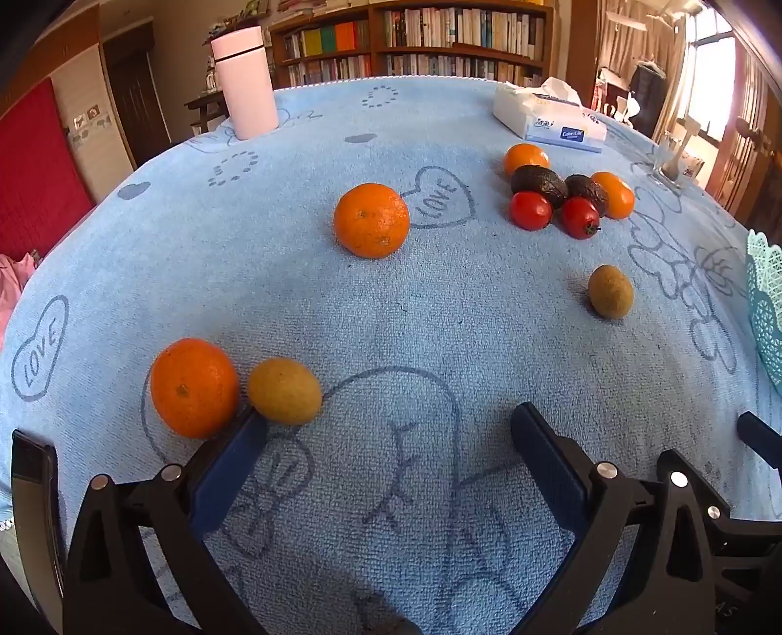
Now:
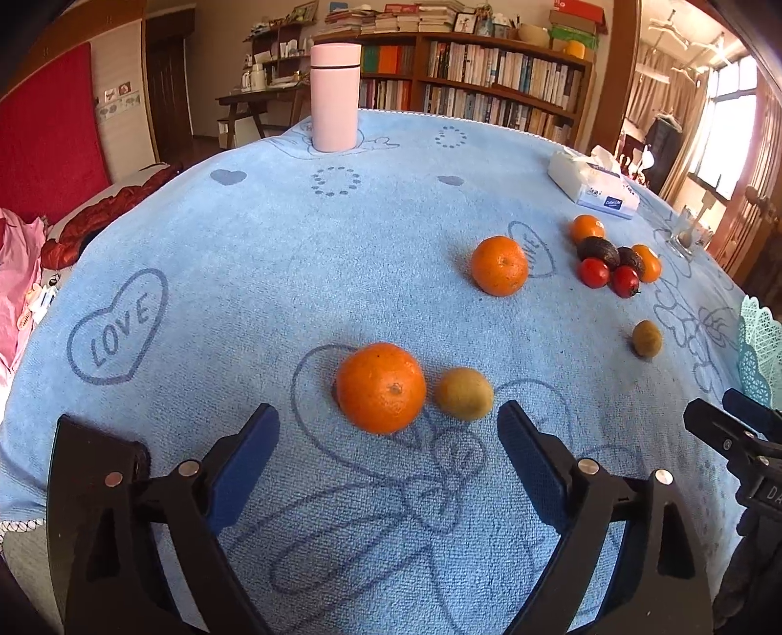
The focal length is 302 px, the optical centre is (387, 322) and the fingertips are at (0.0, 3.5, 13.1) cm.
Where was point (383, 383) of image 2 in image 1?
[171, 385]
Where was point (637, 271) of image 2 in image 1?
[595, 203]
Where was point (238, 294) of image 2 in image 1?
[117, 305]
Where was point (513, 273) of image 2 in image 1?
[378, 226]
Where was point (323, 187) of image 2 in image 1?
[219, 177]
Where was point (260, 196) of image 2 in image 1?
[156, 203]
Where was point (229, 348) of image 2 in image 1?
[105, 357]
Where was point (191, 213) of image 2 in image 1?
[93, 236]
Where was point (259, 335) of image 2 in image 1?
[127, 342]
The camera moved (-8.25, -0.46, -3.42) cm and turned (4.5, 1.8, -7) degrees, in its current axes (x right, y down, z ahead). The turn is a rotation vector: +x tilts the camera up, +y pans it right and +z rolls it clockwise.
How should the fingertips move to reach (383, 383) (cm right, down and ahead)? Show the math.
In image 1: (171, 385)
Lens distortion: too large to triangulate
Depth by eye ≈ 11.6 cm
Right of the camera = (x - centre x) × depth / focal length = (383 - 387) × 11.6 / 302 = -0.2 cm
Down from the camera = (y - centre y) × depth / focal length = (383 - 322) × 11.6 / 302 = 2.3 cm
From the fingertips = (right, down, depth) - fingertips = (-0.2, 2.3, 11.6) - (0.0, 3.5, 13.1) = (-0.2, -1.2, -1.5) cm
Between the fingers? maybe
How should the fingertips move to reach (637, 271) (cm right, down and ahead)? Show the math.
In image 1: (595, 203)
Lens distortion: too large to triangulate
Depth by eye ≈ 20.3 cm
Right of the camera ≈ 22.9 cm
Down from the camera ≈ -4.6 cm
From the fingertips = (right, down, depth) - fingertips = (22.9, -4.6, 20.3) - (0.0, 3.5, 13.1) = (22.9, -8.1, 7.2) cm
Between the fingers? no
